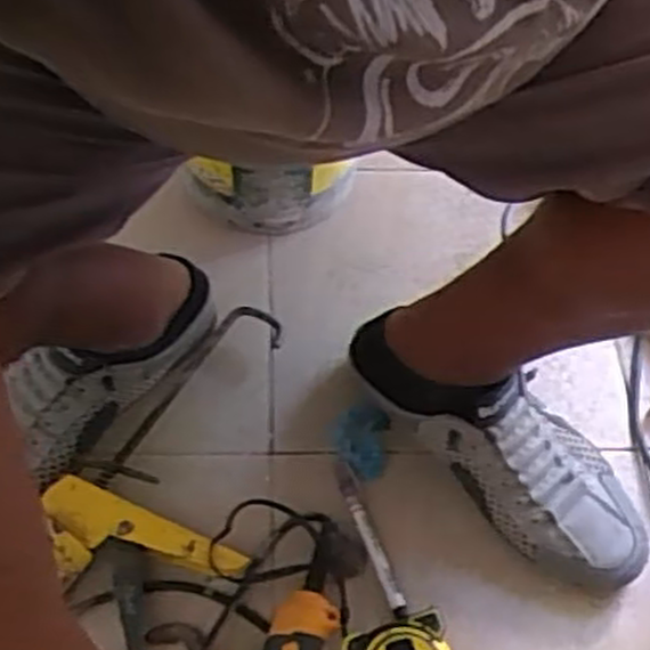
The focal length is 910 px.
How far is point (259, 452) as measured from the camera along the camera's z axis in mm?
695

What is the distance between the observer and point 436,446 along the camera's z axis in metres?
0.653

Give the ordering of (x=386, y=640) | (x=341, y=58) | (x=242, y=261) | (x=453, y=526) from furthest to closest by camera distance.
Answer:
(x=242, y=261)
(x=453, y=526)
(x=386, y=640)
(x=341, y=58)

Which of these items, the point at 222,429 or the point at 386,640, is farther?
the point at 222,429

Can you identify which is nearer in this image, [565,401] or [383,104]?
[383,104]

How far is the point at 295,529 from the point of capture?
667mm

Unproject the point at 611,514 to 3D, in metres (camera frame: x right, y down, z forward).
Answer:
(0.208, 0.138, 0.645)

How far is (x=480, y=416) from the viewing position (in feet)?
2.063

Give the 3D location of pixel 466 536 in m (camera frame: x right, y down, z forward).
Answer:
(0.108, 0.161, 0.674)

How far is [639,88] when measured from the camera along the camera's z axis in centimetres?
43.6

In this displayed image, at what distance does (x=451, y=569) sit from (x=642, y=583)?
143mm

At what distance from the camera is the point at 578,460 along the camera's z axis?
0.666m

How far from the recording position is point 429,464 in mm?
703

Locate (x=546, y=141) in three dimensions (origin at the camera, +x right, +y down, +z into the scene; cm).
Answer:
(11.2, -9.1, 46.8)

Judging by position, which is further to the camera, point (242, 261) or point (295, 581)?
point (242, 261)

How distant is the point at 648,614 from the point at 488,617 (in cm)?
11.9

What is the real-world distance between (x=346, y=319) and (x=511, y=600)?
27.4cm

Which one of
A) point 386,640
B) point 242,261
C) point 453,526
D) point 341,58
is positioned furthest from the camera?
point 242,261

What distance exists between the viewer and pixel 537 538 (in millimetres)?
637

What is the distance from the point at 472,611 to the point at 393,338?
20.7cm

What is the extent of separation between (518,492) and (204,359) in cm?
26.1

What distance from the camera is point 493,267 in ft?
1.922

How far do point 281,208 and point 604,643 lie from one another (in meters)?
0.437
